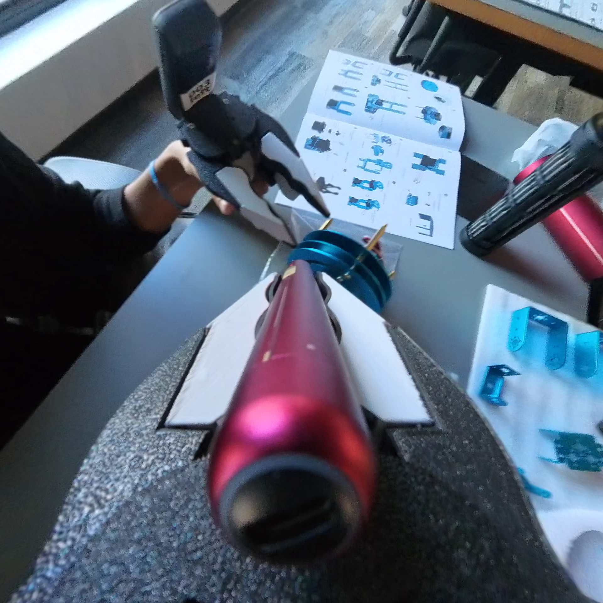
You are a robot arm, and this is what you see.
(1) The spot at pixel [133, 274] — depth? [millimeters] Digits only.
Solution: 479
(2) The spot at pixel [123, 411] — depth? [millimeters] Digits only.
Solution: 65
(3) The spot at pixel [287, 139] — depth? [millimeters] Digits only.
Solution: 261
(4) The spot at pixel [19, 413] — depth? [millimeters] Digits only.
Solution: 326
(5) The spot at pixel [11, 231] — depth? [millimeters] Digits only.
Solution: 292
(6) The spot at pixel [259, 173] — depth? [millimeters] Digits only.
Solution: 288
